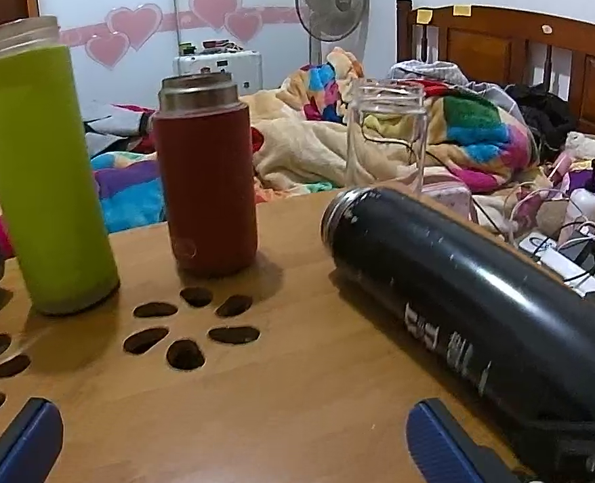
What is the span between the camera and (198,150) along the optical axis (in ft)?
0.770

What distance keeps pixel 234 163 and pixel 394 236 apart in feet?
0.342

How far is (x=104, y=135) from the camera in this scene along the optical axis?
0.737 m

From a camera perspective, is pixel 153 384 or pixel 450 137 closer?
pixel 153 384

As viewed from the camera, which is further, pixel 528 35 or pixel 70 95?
pixel 528 35

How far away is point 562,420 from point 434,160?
2.398 ft

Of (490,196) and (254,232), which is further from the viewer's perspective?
(490,196)

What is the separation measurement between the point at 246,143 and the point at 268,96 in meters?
0.927

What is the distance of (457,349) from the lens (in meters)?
0.180

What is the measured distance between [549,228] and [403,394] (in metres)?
0.753

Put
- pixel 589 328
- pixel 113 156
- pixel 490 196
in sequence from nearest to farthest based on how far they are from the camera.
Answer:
pixel 589 328
pixel 113 156
pixel 490 196

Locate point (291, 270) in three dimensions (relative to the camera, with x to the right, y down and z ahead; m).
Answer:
(-0.004, 0.020, 0.284)

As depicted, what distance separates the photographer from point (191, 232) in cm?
26.0

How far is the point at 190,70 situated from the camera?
167.9cm

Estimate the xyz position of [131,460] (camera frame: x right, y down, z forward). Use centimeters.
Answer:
(-6.7, 9.1, 14.5)

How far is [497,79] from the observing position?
4.236 feet

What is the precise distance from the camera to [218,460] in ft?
0.491

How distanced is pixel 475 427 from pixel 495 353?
0.117 ft

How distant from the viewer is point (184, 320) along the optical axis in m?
0.234

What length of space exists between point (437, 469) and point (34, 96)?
24.0 centimetres

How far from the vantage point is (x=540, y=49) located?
43.42 inches

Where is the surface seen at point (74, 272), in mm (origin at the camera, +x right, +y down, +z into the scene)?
(-135, 17, 228)

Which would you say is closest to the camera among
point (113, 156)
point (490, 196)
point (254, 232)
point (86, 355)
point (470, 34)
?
point (86, 355)
